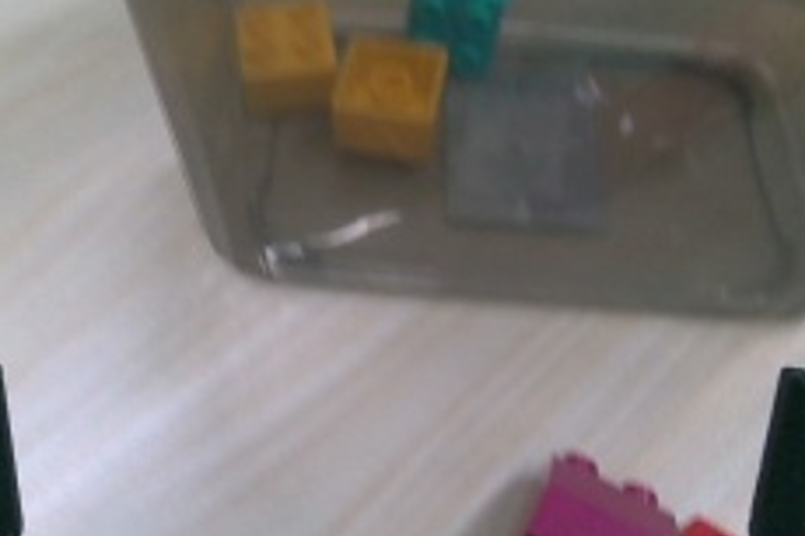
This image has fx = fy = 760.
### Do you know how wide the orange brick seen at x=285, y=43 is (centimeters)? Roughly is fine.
2 cm.

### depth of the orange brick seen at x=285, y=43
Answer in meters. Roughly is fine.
0.15 m.

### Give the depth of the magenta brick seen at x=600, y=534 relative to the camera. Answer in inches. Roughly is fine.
6 in.

